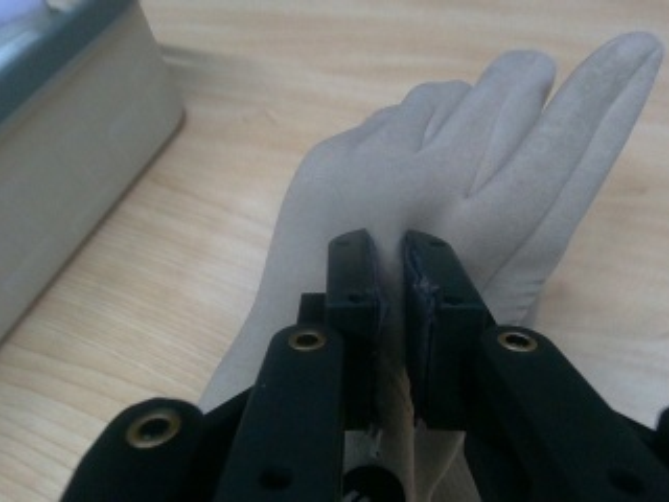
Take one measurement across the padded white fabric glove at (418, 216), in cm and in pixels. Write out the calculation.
Actual size: about 9.1 cm
Edge pixels: (308, 156), (542, 284)
Size in the image = sqrt((542 - 308)^2 + (284 - 156)^2) = 267 px
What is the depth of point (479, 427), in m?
0.071
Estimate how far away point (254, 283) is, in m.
0.206
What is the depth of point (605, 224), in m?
0.199
